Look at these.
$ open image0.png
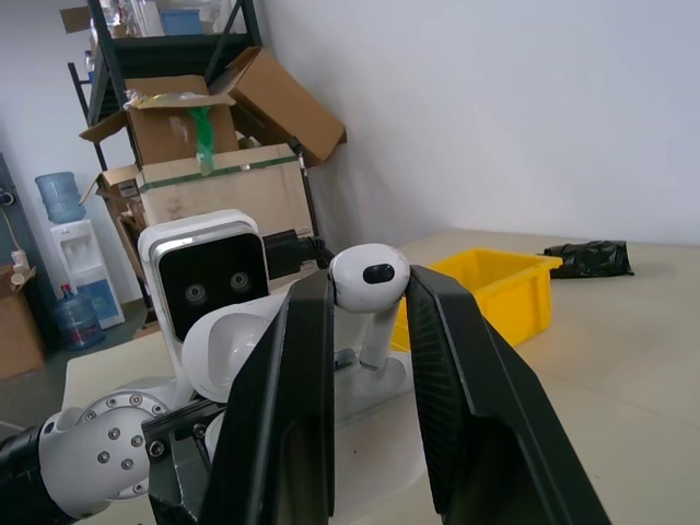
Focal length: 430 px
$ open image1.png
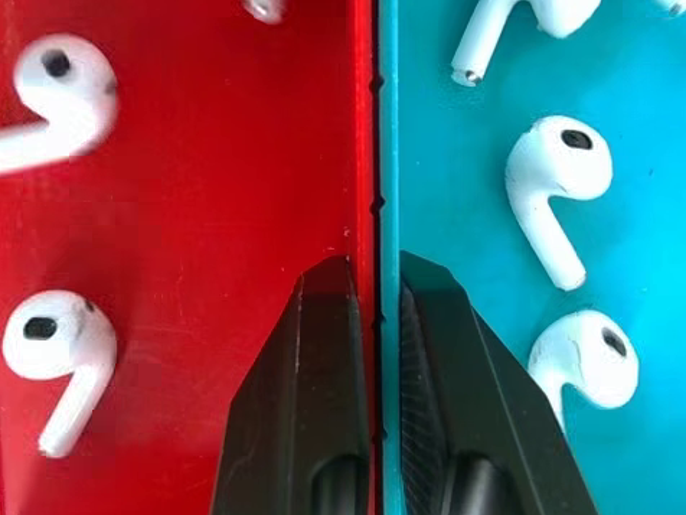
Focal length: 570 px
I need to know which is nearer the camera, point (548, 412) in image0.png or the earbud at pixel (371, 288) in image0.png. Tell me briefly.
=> Point (548, 412) in image0.png is closest.
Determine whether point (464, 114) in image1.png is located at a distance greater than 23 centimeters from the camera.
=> No.
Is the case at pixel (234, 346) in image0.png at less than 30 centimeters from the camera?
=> Yes.
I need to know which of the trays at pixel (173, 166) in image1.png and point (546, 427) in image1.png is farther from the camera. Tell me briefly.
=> The more distant is the trays at pixel (173, 166) in image1.png.
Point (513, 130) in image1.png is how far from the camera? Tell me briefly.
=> Estimated at 12.5 centimeters.
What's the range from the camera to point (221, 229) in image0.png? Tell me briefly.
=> It's roughly 17.6 centimeters from the lens.
